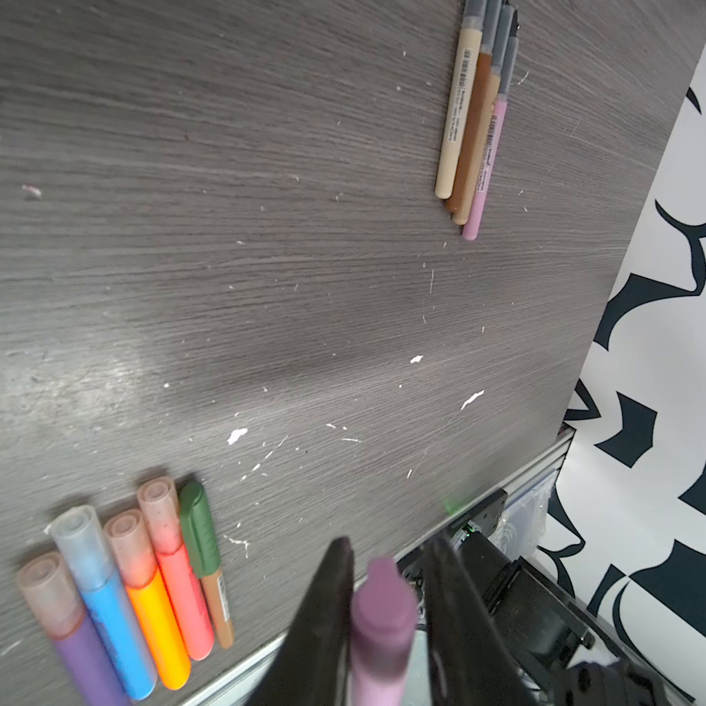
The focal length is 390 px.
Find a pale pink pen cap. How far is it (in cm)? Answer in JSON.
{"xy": [45, 582], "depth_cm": 16.1}
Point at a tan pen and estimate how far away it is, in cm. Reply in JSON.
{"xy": [488, 82], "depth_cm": 22.3}
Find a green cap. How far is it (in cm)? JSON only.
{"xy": [202, 545], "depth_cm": 20.6}
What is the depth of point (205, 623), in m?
0.231
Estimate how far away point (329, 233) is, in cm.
20.4
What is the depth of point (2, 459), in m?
0.146
